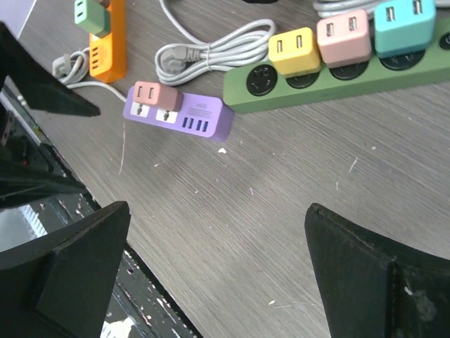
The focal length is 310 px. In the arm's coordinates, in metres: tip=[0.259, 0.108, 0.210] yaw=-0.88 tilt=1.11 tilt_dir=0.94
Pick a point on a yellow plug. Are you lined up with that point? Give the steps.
Yellow plug: pixel (293, 49)
Where the gripper would land, going straight down: (302, 218)
Error right in the image ≈ 0.017 m, ignoring height (the point only appears left of the landing spot because of the viewpoint)
Error up in the image ≈ 0.147 m
Image right, in the arm's axes = (cos(yaw), sin(yaw)) = (cos(-0.88), sin(-0.88)) = (0.637, -0.771)
Image up, in the arm's axes = (-sin(yaw), cos(yaw)) = (0.771, 0.637)
Move = error right × image right + error up × image up = 0.017 × (0.637, -0.771) + 0.147 × (0.771, 0.637) = (0.124, 0.081) m
Goal = tip + move = (0.259, 0.108) + (0.124, 0.081) = (0.383, 0.189) m
Length of the move = √(0.124² + 0.081²) = 0.148 m
Lined up (within 0.02 m)? 0.148 ≥ 0.02, so no
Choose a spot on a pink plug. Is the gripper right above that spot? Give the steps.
Pink plug: pixel (343, 29)
Where the gripper would land, going straight down: (302, 218)
Error right in the image ≈ 0.060 m
Error up in the image ≈ 0.153 m
Image right, in the arm's axes = (cos(yaw), sin(yaw)) = (cos(-0.88), sin(-0.88)) = (0.637, -0.771)
Image up, in the arm's axes = (-sin(yaw), cos(yaw)) = (0.771, 0.637)
Move = error right × image right + error up × image up = 0.060 × (0.637, -0.771) + 0.153 × (0.771, 0.637) = (0.156, 0.051) m
Goal = tip + move = (0.259, 0.108) + (0.156, 0.051) = (0.415, 0.159) m
Length of the move = √(0.156² + 0.051²) = 0.164 m
Lined up (within 0.02 m)? 0.164 ≥ 0.02, so no
